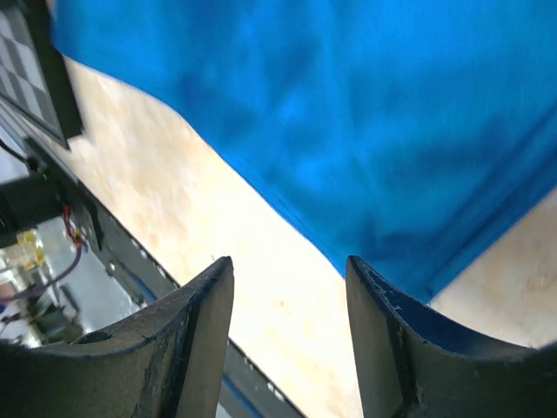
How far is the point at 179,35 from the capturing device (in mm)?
195

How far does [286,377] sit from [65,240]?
52.0 centimetres

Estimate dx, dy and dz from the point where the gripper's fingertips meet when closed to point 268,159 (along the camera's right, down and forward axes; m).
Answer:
(-0.009, -0.045, 0.035)

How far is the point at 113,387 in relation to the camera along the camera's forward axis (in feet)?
0.171

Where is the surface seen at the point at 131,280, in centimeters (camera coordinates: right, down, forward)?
(-16.8, 8.3, 44.1)

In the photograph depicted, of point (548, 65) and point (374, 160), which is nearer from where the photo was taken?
point (548, 65)

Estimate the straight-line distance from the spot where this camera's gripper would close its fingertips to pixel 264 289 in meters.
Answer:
0.100

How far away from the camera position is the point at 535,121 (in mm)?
95

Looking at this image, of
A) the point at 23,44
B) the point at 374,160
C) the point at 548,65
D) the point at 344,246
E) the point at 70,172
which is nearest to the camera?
the point at 548,65

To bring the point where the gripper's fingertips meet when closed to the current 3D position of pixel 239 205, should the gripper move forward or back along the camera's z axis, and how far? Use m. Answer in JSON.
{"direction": "forward", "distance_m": 0.075}

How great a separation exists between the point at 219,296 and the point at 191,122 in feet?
0.427

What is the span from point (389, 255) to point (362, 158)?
4.1 centimetres

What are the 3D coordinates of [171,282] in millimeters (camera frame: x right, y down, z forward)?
(-102, 70, 363)

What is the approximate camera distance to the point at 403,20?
0.110 meters

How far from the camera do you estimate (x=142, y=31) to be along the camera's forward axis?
0.727 ft

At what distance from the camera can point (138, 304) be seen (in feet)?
1.486

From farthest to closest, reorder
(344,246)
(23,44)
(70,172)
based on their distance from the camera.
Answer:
(70,172) > (23,44) > (344,246)

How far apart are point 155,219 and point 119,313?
30.0 cm

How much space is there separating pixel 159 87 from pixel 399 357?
211mm

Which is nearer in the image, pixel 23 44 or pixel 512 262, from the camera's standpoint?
pixel 512 262

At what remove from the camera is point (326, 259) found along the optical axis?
18.6 centimetres

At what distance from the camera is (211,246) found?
0.890 feet

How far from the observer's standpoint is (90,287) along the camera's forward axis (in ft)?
2.120

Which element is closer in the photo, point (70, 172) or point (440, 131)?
point (440, 131)

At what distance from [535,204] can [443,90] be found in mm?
43

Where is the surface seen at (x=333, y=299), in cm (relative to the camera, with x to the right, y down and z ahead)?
(2.9, 4.7, 19.5)

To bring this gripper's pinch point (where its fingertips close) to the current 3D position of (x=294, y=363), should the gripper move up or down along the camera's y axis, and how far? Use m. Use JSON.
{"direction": "down", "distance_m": 0.084}
